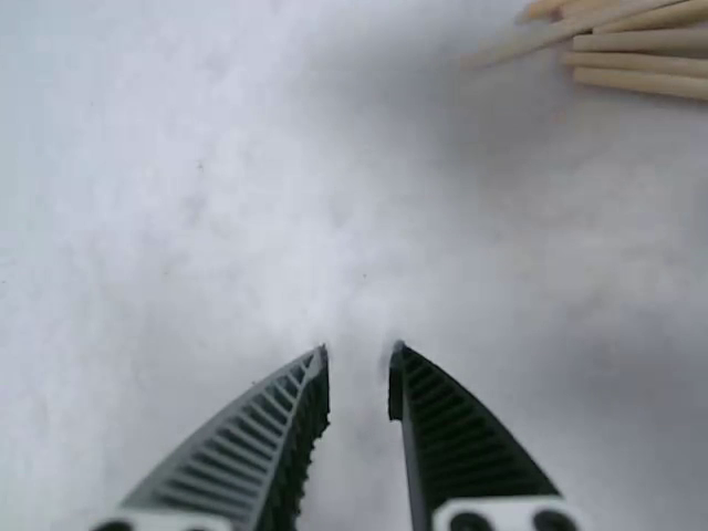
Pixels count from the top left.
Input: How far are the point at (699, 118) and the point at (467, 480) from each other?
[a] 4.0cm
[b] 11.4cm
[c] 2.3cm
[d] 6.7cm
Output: [b]
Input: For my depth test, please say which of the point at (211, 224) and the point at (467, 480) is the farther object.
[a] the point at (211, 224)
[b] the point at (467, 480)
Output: [a]
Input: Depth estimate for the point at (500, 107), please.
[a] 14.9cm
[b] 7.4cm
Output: [a]
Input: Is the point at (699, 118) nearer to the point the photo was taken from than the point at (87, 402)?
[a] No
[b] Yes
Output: [b]
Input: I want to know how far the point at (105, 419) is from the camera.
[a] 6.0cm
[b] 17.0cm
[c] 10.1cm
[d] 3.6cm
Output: [b]
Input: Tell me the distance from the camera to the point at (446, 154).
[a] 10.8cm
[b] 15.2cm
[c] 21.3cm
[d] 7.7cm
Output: [b]
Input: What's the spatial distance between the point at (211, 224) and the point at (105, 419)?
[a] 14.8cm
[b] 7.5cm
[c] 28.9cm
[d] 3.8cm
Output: [b]
